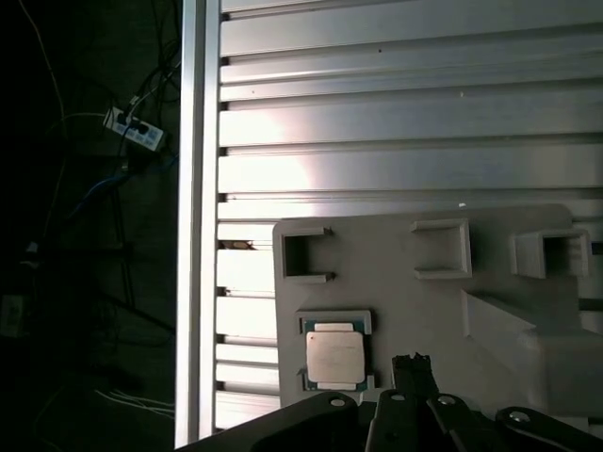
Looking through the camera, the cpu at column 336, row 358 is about 10.6in away.
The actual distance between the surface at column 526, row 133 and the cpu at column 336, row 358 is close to 8.4in.
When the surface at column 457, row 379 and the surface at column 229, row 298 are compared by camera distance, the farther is the surface at column 229, row 298.
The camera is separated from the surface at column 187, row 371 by 12.1in.
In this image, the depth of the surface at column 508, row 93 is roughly 10.7in.
